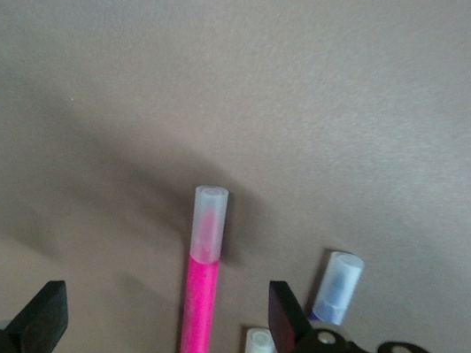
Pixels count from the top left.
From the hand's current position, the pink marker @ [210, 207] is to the right.
